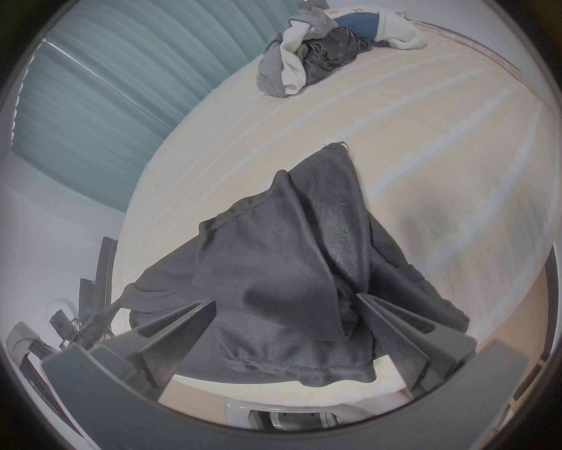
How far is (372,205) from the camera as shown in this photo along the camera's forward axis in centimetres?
11.6

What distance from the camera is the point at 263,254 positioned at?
0.13 meters

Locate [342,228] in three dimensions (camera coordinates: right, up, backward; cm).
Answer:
(4.5, -0.2, -10.6)

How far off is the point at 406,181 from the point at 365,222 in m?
0.06

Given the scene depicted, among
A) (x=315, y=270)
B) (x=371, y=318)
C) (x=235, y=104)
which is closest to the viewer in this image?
(x=371, y=318)

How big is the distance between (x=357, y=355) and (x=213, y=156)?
1.202 ft

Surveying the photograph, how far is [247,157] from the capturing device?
0.728ft

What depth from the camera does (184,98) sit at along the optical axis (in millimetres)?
986

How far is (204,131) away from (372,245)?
1.728 ft

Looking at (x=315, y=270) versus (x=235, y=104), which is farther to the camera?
(x=235, y=104)

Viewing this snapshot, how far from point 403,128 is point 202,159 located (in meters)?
0.37

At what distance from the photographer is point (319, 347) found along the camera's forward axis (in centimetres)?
8.6

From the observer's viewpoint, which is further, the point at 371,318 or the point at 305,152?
the point at 305,152

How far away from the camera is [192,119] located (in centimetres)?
64.4

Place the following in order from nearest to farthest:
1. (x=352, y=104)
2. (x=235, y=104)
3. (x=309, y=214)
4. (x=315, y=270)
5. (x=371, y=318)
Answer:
1. (x=371, y=318)
2. (x=315, y=270)
3. (x=309, y=214)
4. (x=352, y=104)
5. (x=235, y=104)

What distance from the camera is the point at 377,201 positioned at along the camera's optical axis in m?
0.12

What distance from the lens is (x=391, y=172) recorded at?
11.5 centimetres

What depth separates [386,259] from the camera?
9.1cm

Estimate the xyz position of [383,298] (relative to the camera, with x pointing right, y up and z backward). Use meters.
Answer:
(0.067, -0.047, -0.082)

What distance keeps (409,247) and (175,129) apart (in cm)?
141.1

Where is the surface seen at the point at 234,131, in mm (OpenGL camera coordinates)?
(-97, 196, -282)

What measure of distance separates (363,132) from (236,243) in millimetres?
185

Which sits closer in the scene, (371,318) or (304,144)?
(371,318)
